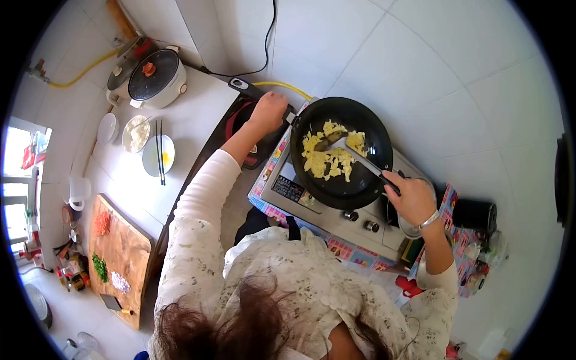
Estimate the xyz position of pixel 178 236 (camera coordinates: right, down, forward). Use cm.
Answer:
(-14.9, 7.7, 21.6)

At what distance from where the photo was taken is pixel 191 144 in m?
0.594

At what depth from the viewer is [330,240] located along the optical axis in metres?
0.755

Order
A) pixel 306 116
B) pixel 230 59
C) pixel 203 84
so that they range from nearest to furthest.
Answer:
pixel 306 116
pixel 203 84
pixel 230 59

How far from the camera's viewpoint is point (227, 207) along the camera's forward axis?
1285 mm

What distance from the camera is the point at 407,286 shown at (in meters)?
1.315

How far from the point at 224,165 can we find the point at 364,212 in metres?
0.555

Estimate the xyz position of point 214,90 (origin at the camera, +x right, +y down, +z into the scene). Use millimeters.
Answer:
(-282, -347, 617)

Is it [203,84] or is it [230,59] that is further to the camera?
[230,59]

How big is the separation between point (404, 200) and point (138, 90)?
85.1 centimetres

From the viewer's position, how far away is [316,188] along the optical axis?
1.686 ft

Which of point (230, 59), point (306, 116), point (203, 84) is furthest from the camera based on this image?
point (230, 59)

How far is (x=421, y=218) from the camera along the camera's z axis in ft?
0.835

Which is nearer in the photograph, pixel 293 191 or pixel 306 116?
pixel 306 116

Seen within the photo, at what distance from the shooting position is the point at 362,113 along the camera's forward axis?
0.500m

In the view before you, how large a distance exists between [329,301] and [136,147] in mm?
726

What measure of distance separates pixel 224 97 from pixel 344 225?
0.661 m

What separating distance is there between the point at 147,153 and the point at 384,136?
0.792 m

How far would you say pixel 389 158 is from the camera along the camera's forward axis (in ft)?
1.670

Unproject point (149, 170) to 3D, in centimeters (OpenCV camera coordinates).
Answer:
(-46.9, -3.3, 50.6)

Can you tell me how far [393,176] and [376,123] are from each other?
251 mm

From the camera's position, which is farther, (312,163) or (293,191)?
(293,191)

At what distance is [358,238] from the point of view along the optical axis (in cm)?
66.1
